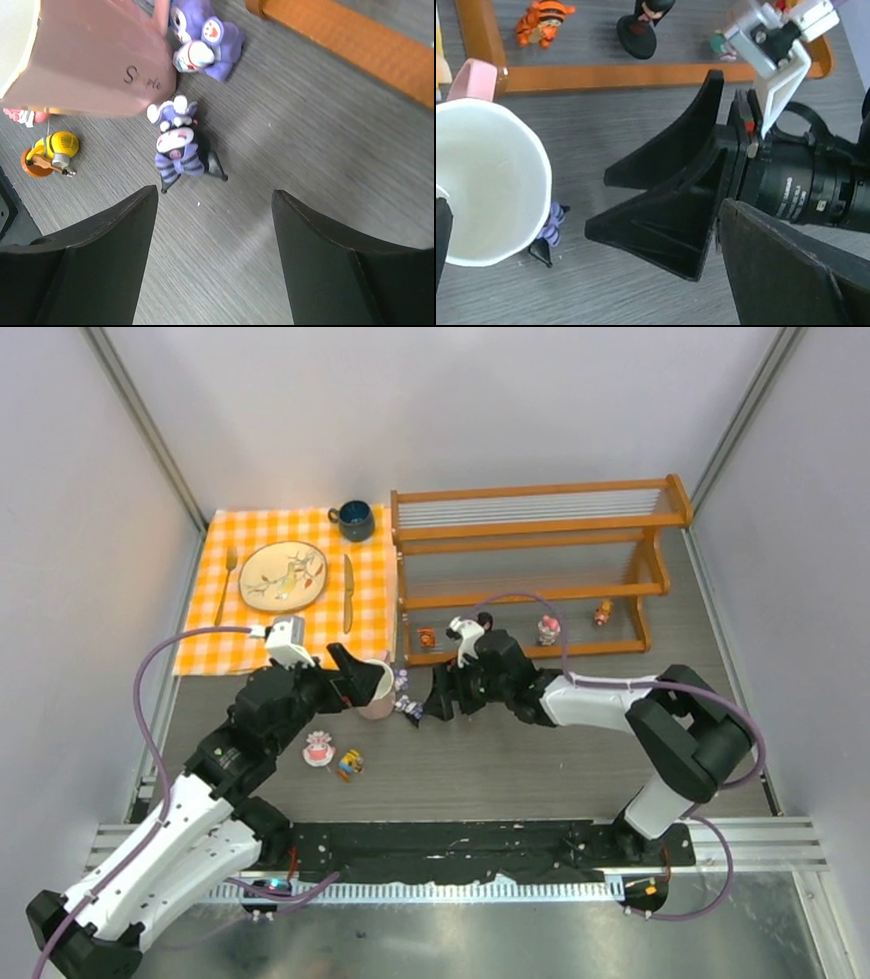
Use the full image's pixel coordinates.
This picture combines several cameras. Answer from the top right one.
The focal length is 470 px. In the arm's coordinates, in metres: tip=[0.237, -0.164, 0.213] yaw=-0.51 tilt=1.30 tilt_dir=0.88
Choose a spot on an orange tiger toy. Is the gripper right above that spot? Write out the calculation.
Orange tiger toy: pixel (542, 20)
Spot straight below the gripper: (475, 247)
Offset right in the picture ≈ 0.048 m
Offset up in the picture ≈ 0.172 m
Picture right, in the arm's axes = (cos(yaw), sin(yaw)) = (cos(-0.51), sin(-0.51)) = (0.873, -0.488)
Picture up, in the arm's axes = (-sin(yaw), cos(yaw)) = (0.488, 0.873)
Move = offset right × picture right + offset up × picture up = 0.048 × (0.873, -0.488) + 0.172 × (0.488, 0.873) = (0.126, 0.127) m
Target = tip + move = (0.237, -0.164) + (0.126, 0.127) = (0.363, -0.037) m
Distance to move = √(0.126² + 0.127²) = 0.179 m
Lined up (within 0.02 m)? 0.179 ≥ 0.02, so no
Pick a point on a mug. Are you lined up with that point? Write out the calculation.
Mug: pixel (467, 182)
Spot straight below the gripper: (475, 247)
Offset right in the picture ≈ 0.012 m
Offset up in the picture ≈ 0.052 m
Picture right, in the arm's axes = (cos(yaw), sin(yaw)) = (cos(-0.51), sin(-0.51)) = (0.873, -0.488)
Picture up, in the arm's axes = (-sin(yaw), cos(yaw)) = (0.488, 0.873)
Move = offset right × picture right + offset up × picture up = 0.012 × (0.873, -0.488) + 0.052 × (0.488, 0.873) = (0.036, 0.040) m
Target = tip + move = (0.237, -0.164) + (0.036, 0.040) = (0.273, -0.124) m
Distance to move = √(0.036² + 0.040²) = 0.054 m
Lined up (within 0.02 m)? 0.054 ≥ 0.02, so no
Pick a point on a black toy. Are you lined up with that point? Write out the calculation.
Black toy: pixel (646, 17)
Spot straight below the gripper: (475, 247)
Offset right in the picture ≈ 0.157 m
Offset up in the picture ≈ 0.227 m
Picture right, in the arm's axes = (cos(yaw), sin(yaw)) = (cos(-0.51), sin(-0.51)) = (0.873, -0.488)
Picture up, in the arm's axes = (-sin(yaw), cos(yaw)) = (0.488, 0.873)
Move = offset right × picture right + offset up × picture up = 0.157 × (0.873, -0.488) + 0.227 × (0.488, 0.873) = (0.248, 0.122) m
Target = tip + move = (0.237, -0.164) + (0.248, 0.122) = (0.485, -0.042) m
Distance to move = √(0.248² + 0.122²) = 0.276 m
Lined up (within 0.02 m)? 0.276 ≥ 0.02, so no
